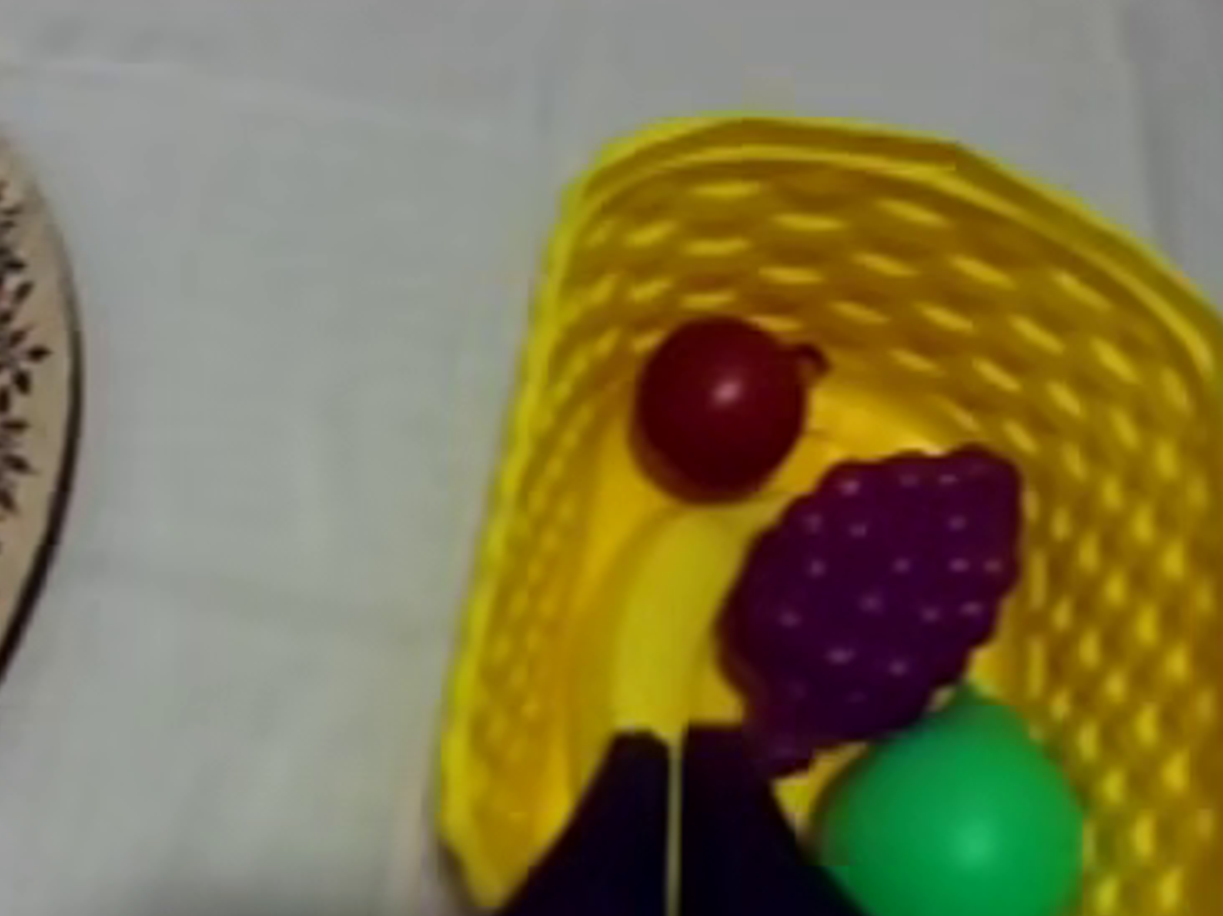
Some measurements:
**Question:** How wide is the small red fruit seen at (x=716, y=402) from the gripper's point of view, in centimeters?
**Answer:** 4.4

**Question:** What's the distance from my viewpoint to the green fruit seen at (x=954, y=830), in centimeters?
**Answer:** 28.4

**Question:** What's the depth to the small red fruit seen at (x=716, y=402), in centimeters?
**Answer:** 33.7

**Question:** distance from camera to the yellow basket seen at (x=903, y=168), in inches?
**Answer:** 12.4

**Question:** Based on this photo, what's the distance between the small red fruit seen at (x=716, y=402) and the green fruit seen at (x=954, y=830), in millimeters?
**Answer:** 125

